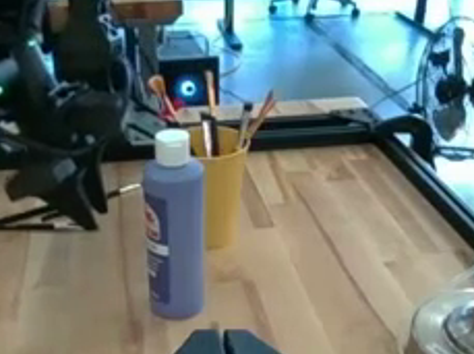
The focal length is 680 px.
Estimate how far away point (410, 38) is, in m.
4.074
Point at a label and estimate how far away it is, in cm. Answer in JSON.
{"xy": [158, 224], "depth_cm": 55.1}
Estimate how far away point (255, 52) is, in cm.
392.8
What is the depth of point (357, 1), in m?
4.529
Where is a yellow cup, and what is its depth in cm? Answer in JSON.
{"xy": [226, 164], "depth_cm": 64.0}
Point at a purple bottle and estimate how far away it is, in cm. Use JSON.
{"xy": [176, 179], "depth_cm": 52.5}
